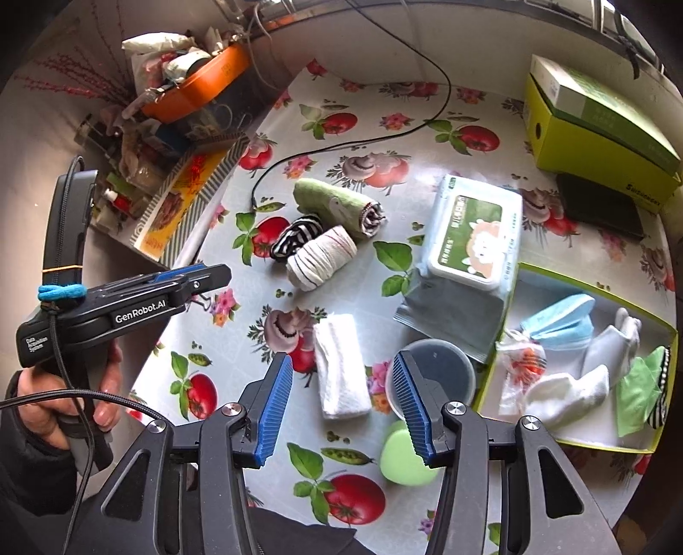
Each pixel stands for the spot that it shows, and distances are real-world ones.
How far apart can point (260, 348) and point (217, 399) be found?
0.332 ft

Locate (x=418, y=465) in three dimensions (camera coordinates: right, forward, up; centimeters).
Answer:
(5.9, 16.1, -13.3)

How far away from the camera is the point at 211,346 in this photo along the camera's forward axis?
33.4cm

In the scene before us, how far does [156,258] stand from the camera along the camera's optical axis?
465 millimetres

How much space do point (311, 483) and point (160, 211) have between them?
0.661 meters

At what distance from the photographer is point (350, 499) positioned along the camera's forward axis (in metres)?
0.214

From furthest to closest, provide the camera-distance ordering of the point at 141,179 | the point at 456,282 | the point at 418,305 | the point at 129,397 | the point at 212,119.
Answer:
the point at 141,179
the point at 212,119
the point at 129,397
the point at 418,305
the point at 456,282

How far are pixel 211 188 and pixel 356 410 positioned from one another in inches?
18.66

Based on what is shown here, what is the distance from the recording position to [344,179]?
0.355 metres

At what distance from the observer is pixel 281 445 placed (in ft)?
0.846

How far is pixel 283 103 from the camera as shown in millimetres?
398

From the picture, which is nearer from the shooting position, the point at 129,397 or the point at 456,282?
the point at 456,282

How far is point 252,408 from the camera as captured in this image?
3.08 inches

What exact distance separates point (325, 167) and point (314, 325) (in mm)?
250

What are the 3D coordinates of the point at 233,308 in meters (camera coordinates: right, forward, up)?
(-0.149, 0.342, -0.025)

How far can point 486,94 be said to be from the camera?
1.086 feet

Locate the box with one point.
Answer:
(575, 359)

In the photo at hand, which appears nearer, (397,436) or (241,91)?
(397,436)

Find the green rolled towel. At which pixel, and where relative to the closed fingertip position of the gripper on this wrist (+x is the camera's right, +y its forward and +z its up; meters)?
(337,205), offset (-0.006, 0.152, 0.131)

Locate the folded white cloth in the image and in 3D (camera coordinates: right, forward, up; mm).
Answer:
(341, 366), at (1, 246, -74)
